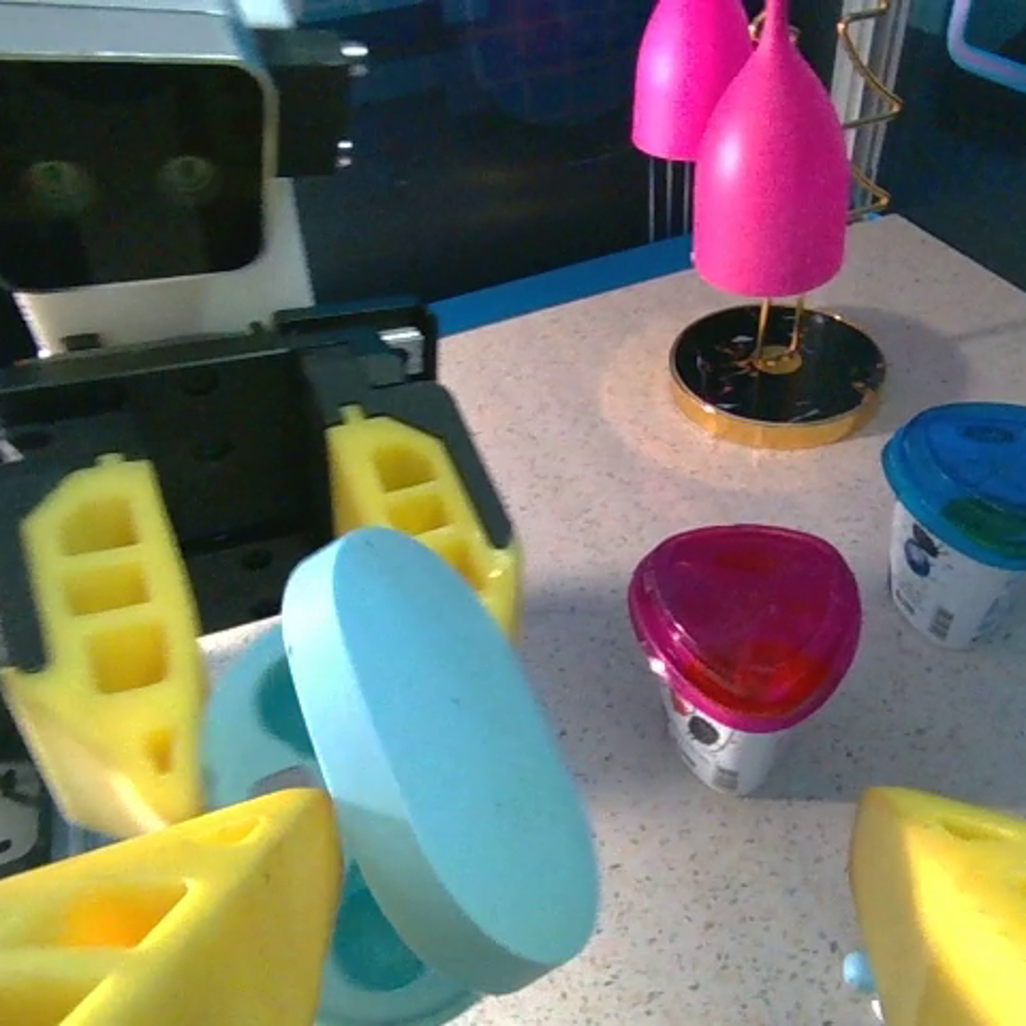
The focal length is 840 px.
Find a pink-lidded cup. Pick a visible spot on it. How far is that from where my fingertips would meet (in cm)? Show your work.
Where the fingertips would meet: pixel (594, 832), depth ≈ 9.3 cm
Pink-lidded cup: pixel (744, 631), depth ≈ 33.5 cm
Forward = object depth - fingertip depth = 33.5 - 9.3 = 24.2 cm
Right of the fingertips ≈ 6.4 cm
Down from the fingertips ≈ 0.9 cm
Distance = √(forward² + right² + down²) = √(24.2² + 6.4² + 0.9²) = 25.0 cm
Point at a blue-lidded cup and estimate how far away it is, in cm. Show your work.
Pixel: (988, 503)
Edge pixels: (986, 402), (1000, 613)
Span in pixels = √((1000 - 986)² + (613 - 402)²) = 211 px
Actual span ≈ 10.5 cm
Distance from the camera = focal length × actual span / span in pixels = 840 × 10.5 / 211 = 41.8 cm
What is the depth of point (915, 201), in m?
0.78
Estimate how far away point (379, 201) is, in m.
0.68
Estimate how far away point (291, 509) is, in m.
0.18
